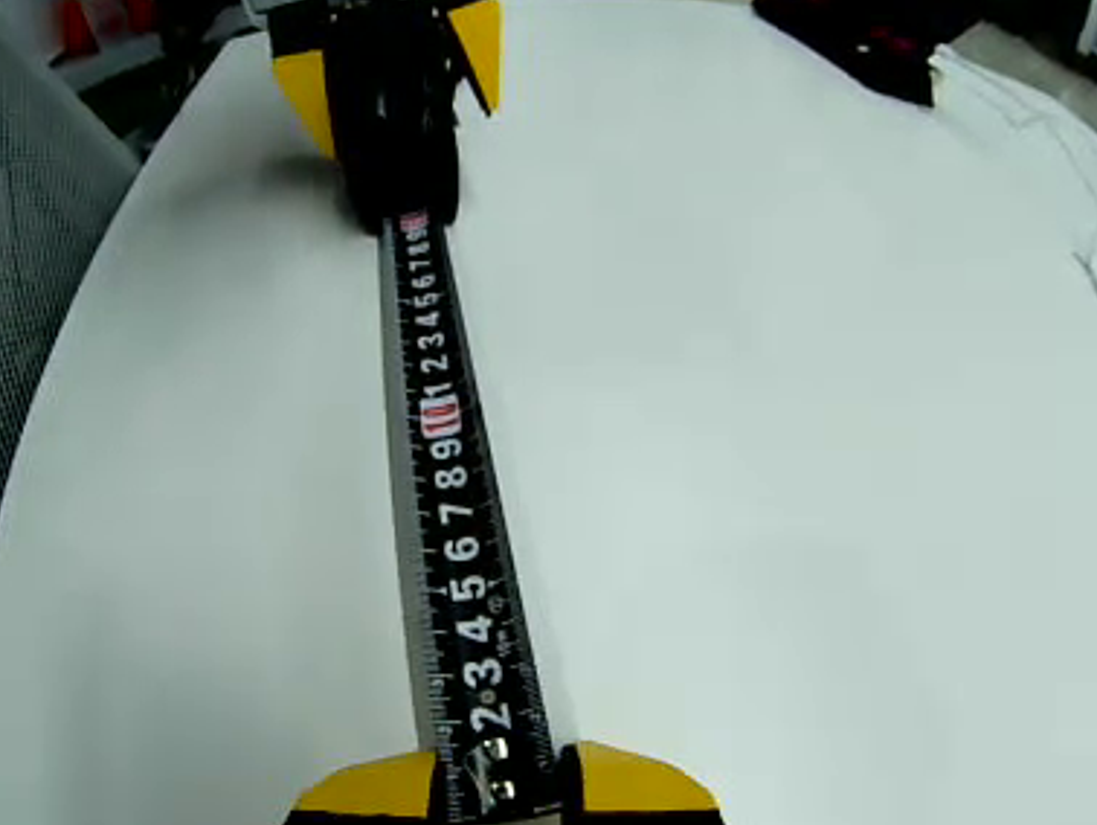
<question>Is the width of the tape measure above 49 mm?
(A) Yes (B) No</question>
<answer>B</answer>
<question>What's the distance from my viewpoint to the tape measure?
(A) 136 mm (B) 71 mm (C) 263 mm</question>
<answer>A</answer>
